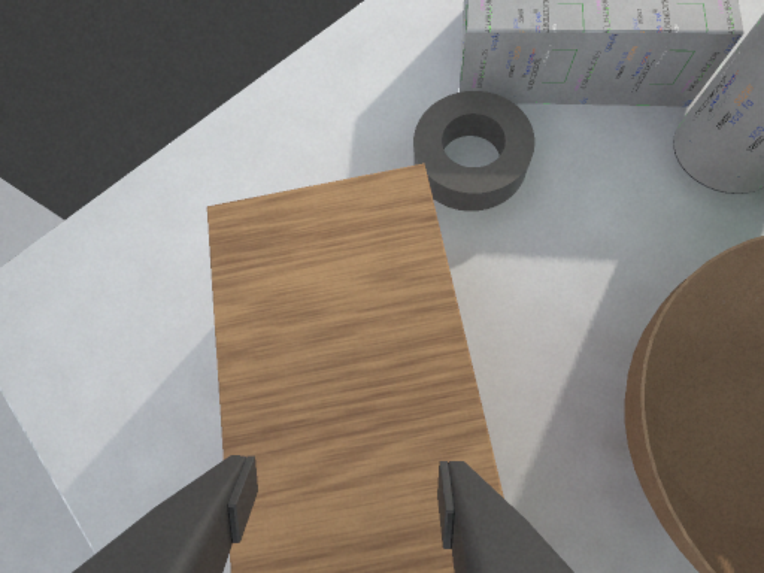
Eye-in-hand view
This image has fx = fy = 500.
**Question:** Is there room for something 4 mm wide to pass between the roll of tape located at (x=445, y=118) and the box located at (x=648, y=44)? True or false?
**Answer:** True

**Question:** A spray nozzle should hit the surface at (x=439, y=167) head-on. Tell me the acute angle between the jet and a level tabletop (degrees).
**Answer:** 90

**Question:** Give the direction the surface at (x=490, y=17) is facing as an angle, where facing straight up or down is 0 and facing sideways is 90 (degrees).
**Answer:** 0

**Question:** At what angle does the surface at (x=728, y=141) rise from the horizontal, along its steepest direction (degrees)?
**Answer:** 90

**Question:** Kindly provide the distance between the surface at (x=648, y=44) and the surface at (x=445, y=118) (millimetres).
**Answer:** 99

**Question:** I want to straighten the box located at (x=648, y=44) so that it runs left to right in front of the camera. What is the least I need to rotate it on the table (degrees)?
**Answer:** 5

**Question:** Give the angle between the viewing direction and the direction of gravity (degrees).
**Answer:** 19

